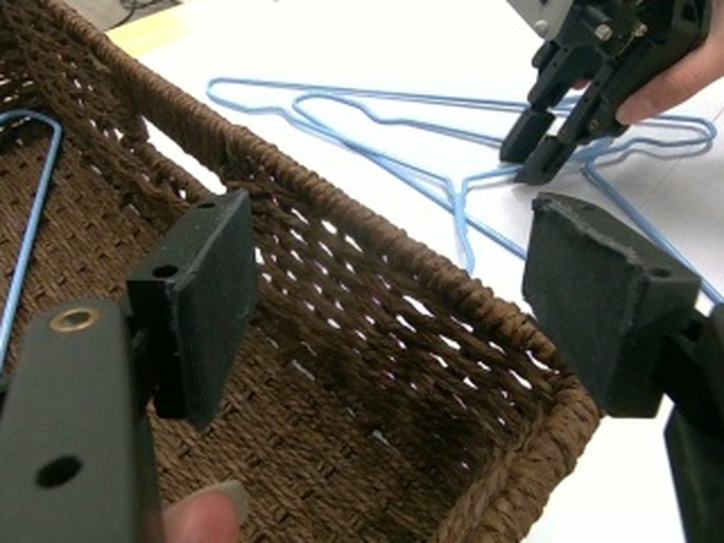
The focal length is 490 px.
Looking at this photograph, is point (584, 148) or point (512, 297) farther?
point (584, 148)

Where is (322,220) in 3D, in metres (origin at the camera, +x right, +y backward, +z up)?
(-0.014, -0.168, 0.017)

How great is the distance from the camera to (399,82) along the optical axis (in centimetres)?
40.9

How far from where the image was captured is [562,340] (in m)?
0.098

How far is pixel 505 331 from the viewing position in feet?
0.420

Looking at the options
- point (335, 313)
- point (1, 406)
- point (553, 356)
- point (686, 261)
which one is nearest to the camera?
point (1, 406)

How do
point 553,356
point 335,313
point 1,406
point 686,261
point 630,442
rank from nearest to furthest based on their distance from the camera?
point 1,406
point 553,356
point 335,313
point 630,442
point 686,261

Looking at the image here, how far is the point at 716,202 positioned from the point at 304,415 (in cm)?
31.3

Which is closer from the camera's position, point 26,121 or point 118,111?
point 118,111

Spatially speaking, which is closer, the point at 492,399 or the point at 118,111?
the point at 492,399

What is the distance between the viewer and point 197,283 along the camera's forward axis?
80 millimetres

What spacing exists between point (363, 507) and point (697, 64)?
266 mm

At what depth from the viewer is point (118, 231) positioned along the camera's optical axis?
0.288 m

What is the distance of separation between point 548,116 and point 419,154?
0.289ft

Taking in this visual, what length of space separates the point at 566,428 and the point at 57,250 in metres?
0.283

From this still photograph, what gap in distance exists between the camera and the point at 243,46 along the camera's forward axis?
1.417 ft

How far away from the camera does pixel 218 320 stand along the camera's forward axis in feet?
0.294

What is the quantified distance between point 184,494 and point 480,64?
1.319 feet

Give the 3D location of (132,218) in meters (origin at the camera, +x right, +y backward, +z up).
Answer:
(-0.139, -0.295, 0.032)

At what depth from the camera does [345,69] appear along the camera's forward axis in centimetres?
41.8

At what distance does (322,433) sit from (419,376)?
0.246ft

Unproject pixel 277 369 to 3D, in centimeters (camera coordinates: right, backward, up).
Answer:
(-4.1, -23.9, -4.8)

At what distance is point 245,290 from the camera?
10.5 cm
